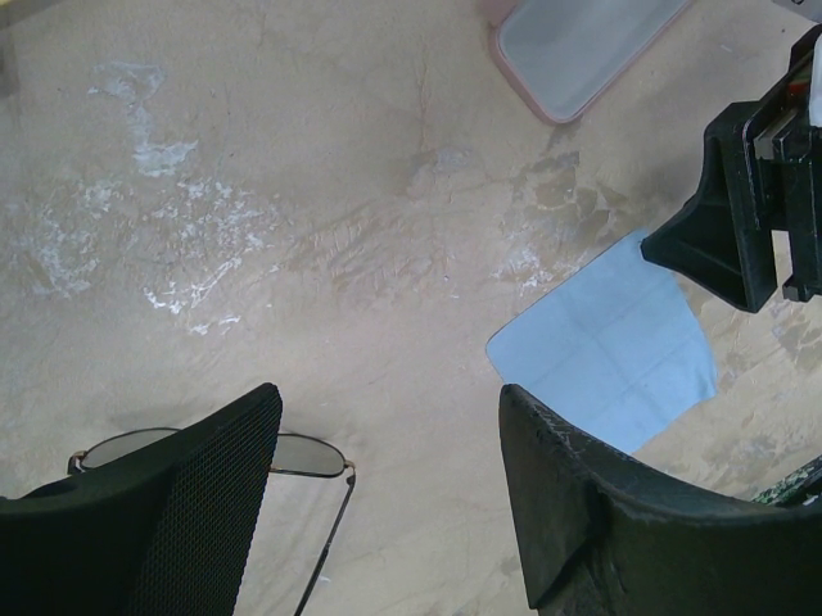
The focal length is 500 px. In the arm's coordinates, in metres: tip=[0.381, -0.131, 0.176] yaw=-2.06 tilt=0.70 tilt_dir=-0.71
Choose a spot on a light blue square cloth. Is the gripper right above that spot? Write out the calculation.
Light blue square cloth: pixel (612, 349)
Going straight down, the gripper lands at: (353, 315)
Gap right in the image ≈ 0.176 m
Gap up in the image ≈ -0.029 m
Image right, in the arm's axes = (cos(yaw), sin(yaw)) = (cos(-2.06), sin(-2.06)) = (-0.470, -0.883)
Image up, in the arm's axes = (-sin(yaw), cos(yaw)) = (0.883, -0.470)
Move = gap right × image right + gap up × image up = 0.176 × (-0.470, -0.883) + (-0.029) × (0.883, -0.470) = (-0.108, -0.142) m
Target = tip + move = (0.381, -0.131) + (-0.108, -0.142) = (0.273, -0.273) m
Length of the move = √((-0.108)² + (-0.142)²) = 0.178 m
Lined up (within 0.02 m)? 0.178 ≥ 0.02, so no
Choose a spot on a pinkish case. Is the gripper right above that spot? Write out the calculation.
Pinkish case: pixel (560, 50)
Going straight down, the gripper lands at: (353, 315)
Gap right in the image ≈ 0.123 m
Gap up in the image ≈ 0.157 m
Image right, in the arm's axes = (cos(yaw), sin(yaw)) = (cos(-2.06), sin(-2.06)) = (-0.470, -0.883)
Image up, in the arm's axes = (-sin(yaw), cos(yaw)) = (0.883, -0.470)
Move = gap right × image right + gap up × image up = 0.123 × (-0.470, -0.883) + 0.157 × (0.883, -0.470) = (0.081, -0.182) m
Target = tip + move = (0.381, -0.131) + (0.081, -0.182) = (0.462, -0.313) m
Length of the move = √(0.081² + (-0.182)²) = 0.199 m
Lined up (within 0.02 m)? 0.199 ≥ 0.02, so no
